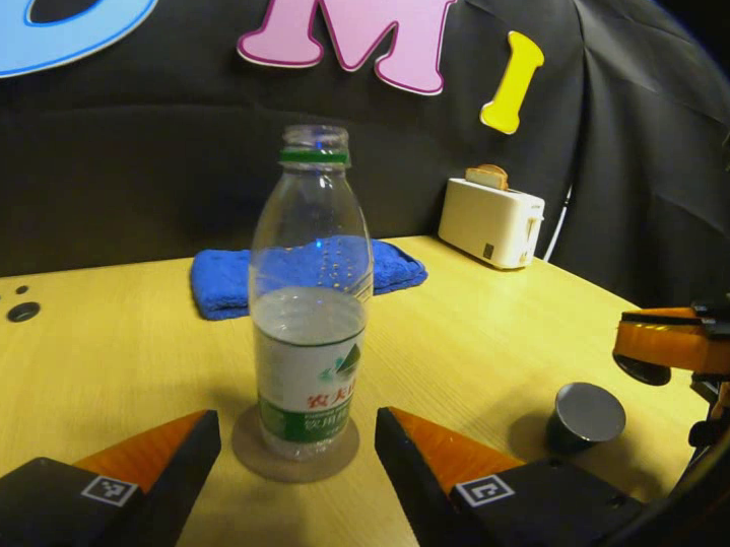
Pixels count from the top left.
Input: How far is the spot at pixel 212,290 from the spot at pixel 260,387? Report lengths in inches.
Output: 8.7 inches.
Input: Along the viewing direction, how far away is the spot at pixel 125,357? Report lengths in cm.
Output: 25.0 centimetres.
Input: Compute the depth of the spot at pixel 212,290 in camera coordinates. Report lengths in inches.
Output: 13.8 inches.
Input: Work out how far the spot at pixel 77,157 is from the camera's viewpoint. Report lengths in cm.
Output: 26.9 centimetres.
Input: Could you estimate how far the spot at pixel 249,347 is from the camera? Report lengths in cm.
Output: 31.4 centimetres.
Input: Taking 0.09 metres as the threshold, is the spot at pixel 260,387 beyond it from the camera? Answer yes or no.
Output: Yes.
